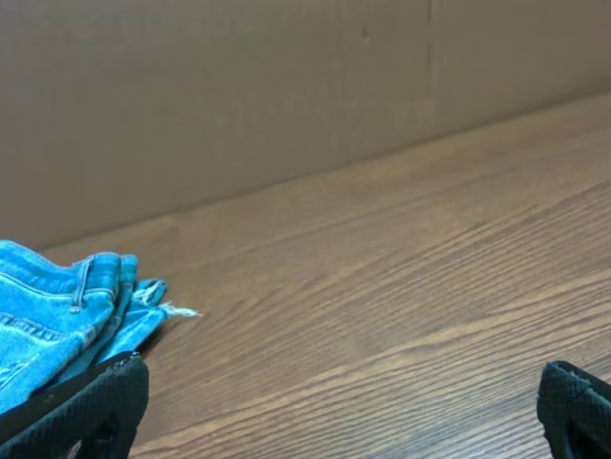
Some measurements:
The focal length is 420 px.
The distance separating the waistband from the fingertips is 333 millimetres.
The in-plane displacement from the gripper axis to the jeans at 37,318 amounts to 261 millimetres left and 147 millimetres down.
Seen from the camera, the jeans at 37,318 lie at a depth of 346 millimetres.
